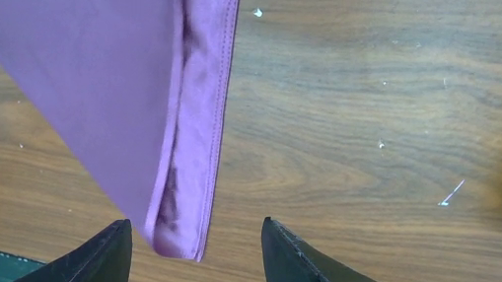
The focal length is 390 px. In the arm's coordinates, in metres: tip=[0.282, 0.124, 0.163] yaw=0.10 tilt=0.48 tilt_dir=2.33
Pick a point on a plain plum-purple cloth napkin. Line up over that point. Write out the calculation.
Plain plum-purple cloth napkin: pixel (110, 28)
Going straight down, the gripper lands at: (263, 105)
Error right in the picture ≈ -0.115 m
Error up in the picture ≈ 0.048 m
Picture right, in the arm's axes = (cos(yaw), sin(yaw)) = (cos(0.10), sin(0.10)) = (0.995, 0.100)
Picture up, in the arm's axes = (-sin(yaw), cos(yaw)) = (-0.100, 0.995)
Move = error right * picture right + error up * picture up = -0.115 * (0.995, 0.100) + 0.048 * (-0.100, 0.995) = (-0.119, 0.036) m
New position = tip + move = (0.282, 0.124) + (-0.119, 0.036) = (0.163, 0.160) m
Distance to move = sqrt((-0.119)^2 + 0.036^2) = 0.124 m
Lined up already (within 0.02 m)? 0.124 >= 0.02, so no
